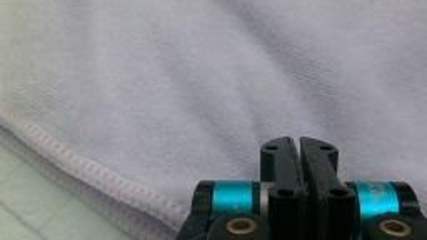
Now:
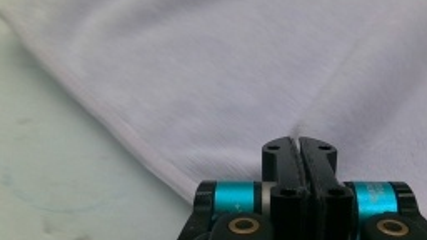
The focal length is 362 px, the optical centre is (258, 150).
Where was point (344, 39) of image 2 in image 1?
out of view
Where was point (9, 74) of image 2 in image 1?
out of view
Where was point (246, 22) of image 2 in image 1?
out of view
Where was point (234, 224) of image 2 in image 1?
on the gripper
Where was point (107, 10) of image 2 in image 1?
out of view
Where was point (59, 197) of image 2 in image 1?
out of view
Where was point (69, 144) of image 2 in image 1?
out of view
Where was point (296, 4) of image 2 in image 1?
out of view
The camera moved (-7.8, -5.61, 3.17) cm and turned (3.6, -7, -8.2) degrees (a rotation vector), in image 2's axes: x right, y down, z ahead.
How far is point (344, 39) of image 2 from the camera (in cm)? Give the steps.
Same point in image 1: out of view, so can't triangulate
Depth ≈ 17.1 cm
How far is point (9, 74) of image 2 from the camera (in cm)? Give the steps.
Same point in image 1: out of view, so can't triangulate
Depth ≈ 16.9 cm
